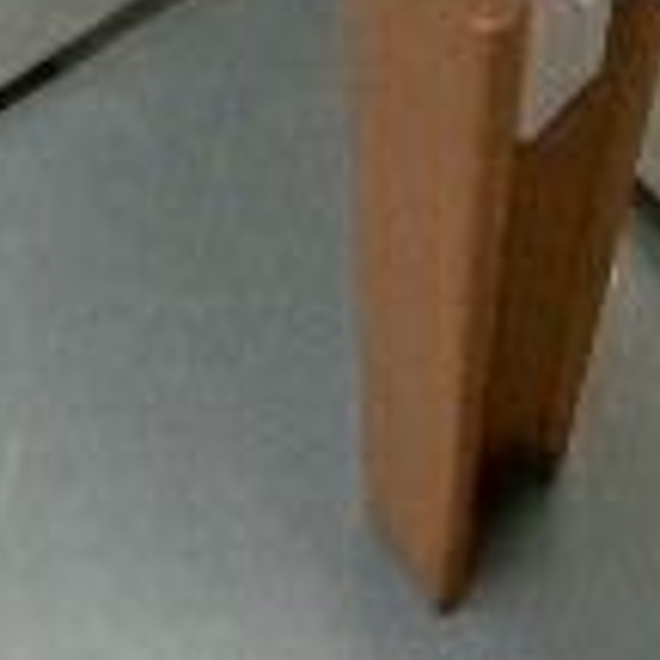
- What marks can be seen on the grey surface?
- It has small pale specks and faint, light scuff-like marks.
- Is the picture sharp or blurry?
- It is blurry and low in resolution, with soft edges and little fine detail.
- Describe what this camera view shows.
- A brown, upright object with a deep recess along one side stands on a grey surface, right of centre. A pale, angular piece shows near the top of the recess, and dark strips with lighter areas beyond them appear at the upper left and right edges.
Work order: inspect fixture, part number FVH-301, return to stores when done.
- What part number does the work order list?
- FVH-301
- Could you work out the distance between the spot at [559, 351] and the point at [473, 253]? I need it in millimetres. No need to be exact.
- roughly 73 mm
